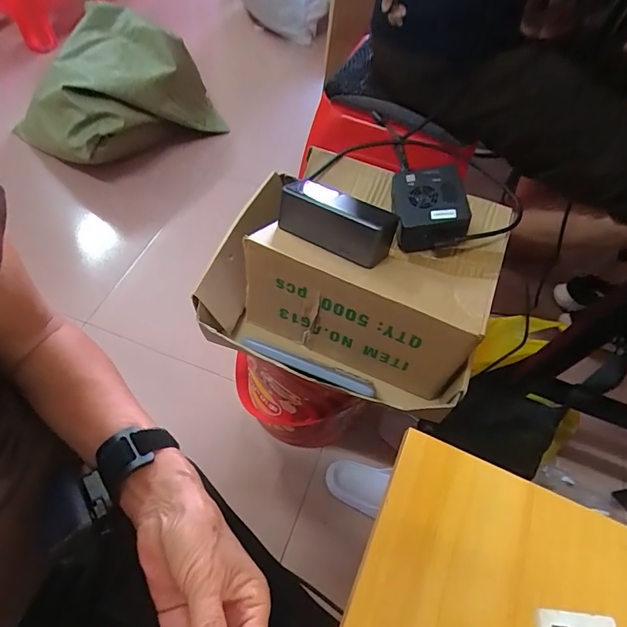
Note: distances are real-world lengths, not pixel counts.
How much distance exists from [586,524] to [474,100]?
0.531 m

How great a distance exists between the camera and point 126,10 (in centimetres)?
106.0

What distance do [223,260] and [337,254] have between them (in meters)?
0.171

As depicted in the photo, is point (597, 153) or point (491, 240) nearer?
point (491, 240)

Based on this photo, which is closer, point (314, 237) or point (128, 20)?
point (314, 237)

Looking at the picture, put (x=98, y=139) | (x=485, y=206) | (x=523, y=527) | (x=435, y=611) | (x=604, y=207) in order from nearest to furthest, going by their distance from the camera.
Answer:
(x=435, y=611)
(x=523, y=527)
(x=485, y=206)
(x=604, y=207)
(x=98, y=139)

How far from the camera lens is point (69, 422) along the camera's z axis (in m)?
0.306

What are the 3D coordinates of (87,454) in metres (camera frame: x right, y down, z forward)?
(-0.167, 0.105, 0.301)

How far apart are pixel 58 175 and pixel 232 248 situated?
935mm

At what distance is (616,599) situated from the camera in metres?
0.301

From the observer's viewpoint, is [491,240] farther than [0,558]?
Yes

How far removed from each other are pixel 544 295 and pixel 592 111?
0.633m

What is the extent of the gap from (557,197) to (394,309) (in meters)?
0.411

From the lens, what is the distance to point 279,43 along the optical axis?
1414 millimetres

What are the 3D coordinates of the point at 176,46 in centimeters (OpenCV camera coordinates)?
(-36.0, -69.7, 114.1)

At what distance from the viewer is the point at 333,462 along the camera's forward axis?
811 mm

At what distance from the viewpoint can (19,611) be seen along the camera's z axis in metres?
0.296

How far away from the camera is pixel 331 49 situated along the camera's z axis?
2.888ft

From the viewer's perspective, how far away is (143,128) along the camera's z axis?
114.9cm

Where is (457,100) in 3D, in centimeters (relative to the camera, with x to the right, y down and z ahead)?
(19.5, -28.9, 60.5)

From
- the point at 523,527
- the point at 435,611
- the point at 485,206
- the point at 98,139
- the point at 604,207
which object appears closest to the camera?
the point at 435,611

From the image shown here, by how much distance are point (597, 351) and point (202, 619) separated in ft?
1.679

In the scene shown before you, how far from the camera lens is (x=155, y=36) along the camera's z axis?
1.068m
